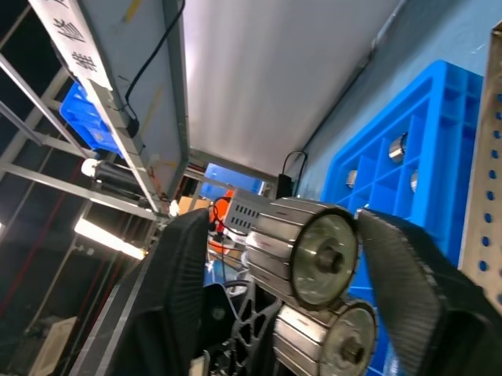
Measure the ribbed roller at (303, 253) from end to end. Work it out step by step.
Physical size: about 3.9 cm
Edge pixels: (247, 239), (355, 266)
Apparent size = sqrt((355 - 247)^2 + (266 - 239)^2) = 111 px
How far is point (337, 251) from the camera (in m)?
0.102
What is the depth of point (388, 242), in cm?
8.2
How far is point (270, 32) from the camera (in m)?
0.665
